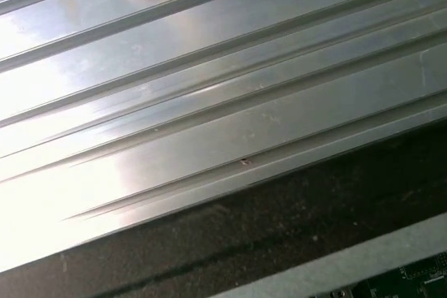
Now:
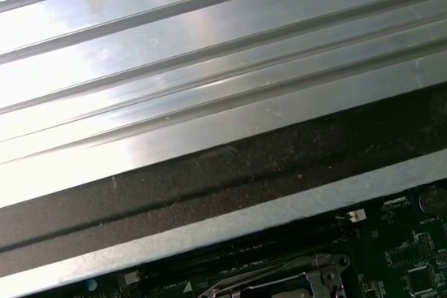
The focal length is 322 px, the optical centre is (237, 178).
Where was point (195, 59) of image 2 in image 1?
[183, 65]
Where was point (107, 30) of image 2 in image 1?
[85, 38]
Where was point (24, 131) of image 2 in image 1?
[3, 153]
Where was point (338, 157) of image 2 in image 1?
[366, 209]
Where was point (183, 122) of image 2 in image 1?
[173, 133]
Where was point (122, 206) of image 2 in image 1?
[76, 293]
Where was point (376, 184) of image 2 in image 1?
[418, 243]
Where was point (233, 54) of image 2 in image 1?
[223, 57]
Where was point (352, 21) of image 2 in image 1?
[349, 14]
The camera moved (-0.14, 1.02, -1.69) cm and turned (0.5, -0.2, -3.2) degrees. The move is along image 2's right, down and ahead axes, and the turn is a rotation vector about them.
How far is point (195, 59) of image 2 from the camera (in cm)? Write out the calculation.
Same point in image 1: (183, 65)
Lens distortion: small
Corrected for the turn = (183, 65) rotated by (-0.5, 0.2, 3.2) degrees = (191, 65)
Parallax in y = 65 - 59 = 6 px, too small to triangulate
Depth ≈ 23.8 cm
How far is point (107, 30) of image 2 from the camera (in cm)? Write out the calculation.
Same point in image 1: (85, 38)
Lens distortion: small
Corrected for the turn = (85, 38) rotated by (-0.5, 0.2, 3.2) degrees = (95, 33)
Parallax in x = 95 - 107 = -12 px
Pixels from centre = 95 - 237 = -142 px
Depth = (focal length × move right - pixels from centre × move ahead) / parallax = (322 × (-0.14) - (-142) × (-1.69)) / (-12) = (-45.08 - 239.98) / (-12) = -285.06 / (-12) = 23.8 cm
